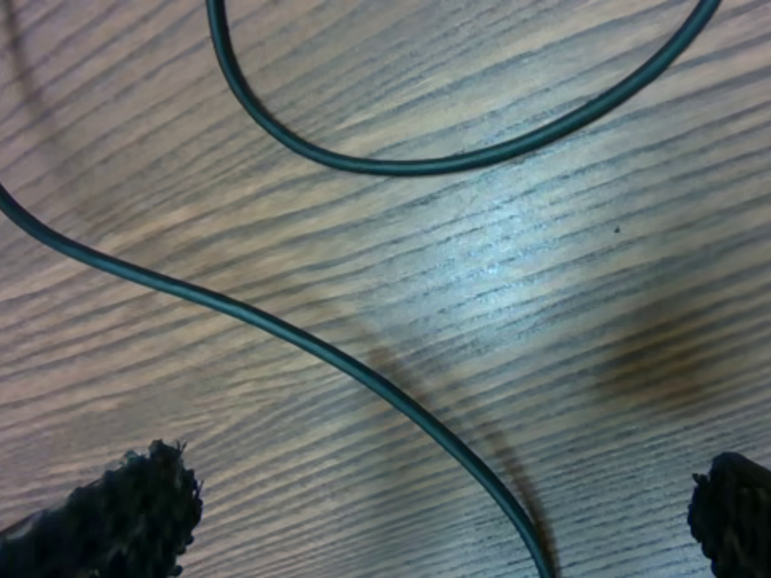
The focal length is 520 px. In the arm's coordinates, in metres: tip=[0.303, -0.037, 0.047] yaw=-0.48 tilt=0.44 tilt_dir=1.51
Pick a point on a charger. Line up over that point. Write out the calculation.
Charger: pixel (350, 362)
Spot straight below the gripper: (494, 401)
Error right in the picture ≈ -0.036 m
Error up in the picture ≈ 0.014 m
Picture right, in the arm's axes = (cos(yaw), sin(yaw)) = (cos(-0.48), sin(-0.48)) = (0.887, -0.462)
Picture up, in the arm's axes = (-sin(yaw), cos(yaw)) = (0.462, 0.887)
Move = error right · picture right + error up · picture up = -0.036 · (0.887, -0.462) + 0.014 · (0.462, 0.887) = (-0.025, 0.029) m
New position = tip + move = (0.303, -0.037) + (-0.025, 0.029) = (0.278, -0.008) m
Distance to move = √((-0.025)² + 0.029²) = 0.038 m
Already lined up (within 0.02 m)? 0.038 ≥ 0.02, so no
